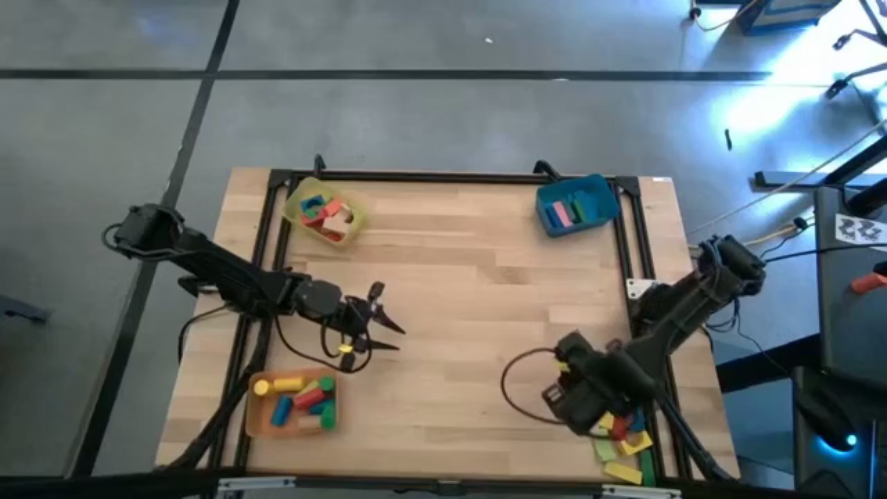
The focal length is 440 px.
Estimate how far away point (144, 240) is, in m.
0.705
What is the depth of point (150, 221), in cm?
71.2
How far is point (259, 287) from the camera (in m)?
0.792
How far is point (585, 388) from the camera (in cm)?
67.8
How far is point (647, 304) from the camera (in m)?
0.919
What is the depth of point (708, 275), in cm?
62.9
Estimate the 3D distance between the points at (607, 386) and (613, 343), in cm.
16.8
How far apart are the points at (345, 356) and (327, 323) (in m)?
0.072
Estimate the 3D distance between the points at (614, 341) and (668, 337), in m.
0.191
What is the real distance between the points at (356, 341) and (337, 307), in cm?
7.6
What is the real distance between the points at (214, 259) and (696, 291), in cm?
75.2
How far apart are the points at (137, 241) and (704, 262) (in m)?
0.883
